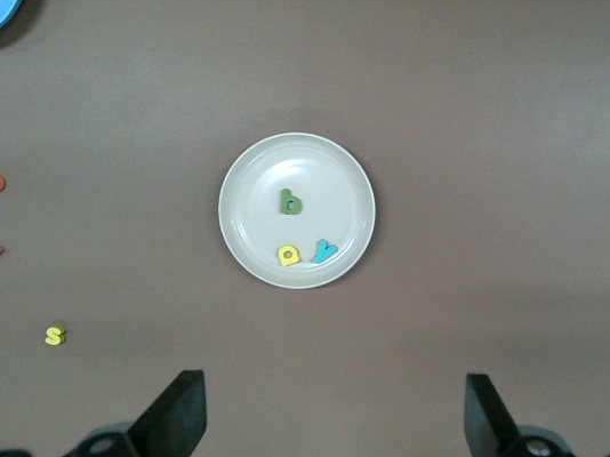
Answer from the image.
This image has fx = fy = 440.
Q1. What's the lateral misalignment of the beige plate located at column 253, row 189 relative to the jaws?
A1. 13.5 centimetres to the left.

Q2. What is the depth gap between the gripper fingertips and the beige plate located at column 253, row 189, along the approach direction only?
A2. About 42.3 centimetres.

